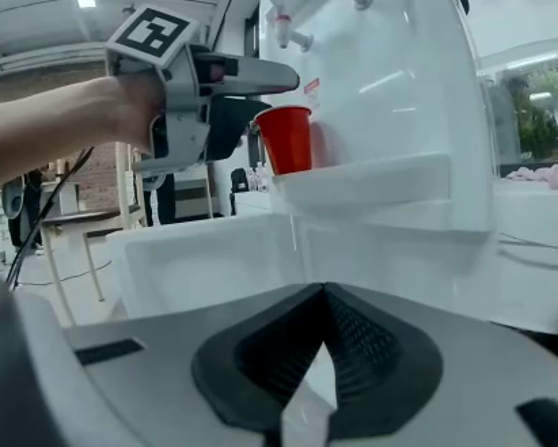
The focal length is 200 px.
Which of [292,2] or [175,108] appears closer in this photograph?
[175,108]

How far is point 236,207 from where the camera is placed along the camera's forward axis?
6.688 feet

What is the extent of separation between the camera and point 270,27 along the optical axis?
26.2cm

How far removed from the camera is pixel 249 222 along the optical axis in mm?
344

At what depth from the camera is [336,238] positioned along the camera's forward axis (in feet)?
0.931

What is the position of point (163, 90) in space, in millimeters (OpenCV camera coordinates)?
(-101, -103, 144)

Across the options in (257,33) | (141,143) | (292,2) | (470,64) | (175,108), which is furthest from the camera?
(257,33)

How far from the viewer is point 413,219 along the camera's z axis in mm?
135

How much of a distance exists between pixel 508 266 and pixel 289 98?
1.694 feet

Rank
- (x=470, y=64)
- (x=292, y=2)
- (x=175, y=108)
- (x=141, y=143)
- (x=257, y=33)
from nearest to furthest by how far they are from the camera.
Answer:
(x=470, y=64) < (x=175, y=108) < (x=141, y=143) < (x=292, y=2) < (x=257, y=33)

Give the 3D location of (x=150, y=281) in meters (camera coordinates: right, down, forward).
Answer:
(-0.219, 0.102, 0.338)

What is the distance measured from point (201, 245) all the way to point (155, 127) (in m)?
0.209

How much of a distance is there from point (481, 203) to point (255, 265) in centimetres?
33.0

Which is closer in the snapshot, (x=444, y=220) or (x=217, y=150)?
(x=444, y=220)

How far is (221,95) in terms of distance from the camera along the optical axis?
0.180 m

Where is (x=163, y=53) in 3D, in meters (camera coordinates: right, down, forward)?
(-0.107, -0.134, 0.133)

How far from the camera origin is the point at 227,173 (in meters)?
2.236

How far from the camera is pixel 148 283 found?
0.339 meters

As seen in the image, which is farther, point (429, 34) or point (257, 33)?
point (257, 33)

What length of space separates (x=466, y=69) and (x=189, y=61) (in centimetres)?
21.6

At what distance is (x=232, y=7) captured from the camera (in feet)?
5.533

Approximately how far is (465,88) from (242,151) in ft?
7.549

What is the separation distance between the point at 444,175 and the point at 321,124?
0.586 feet
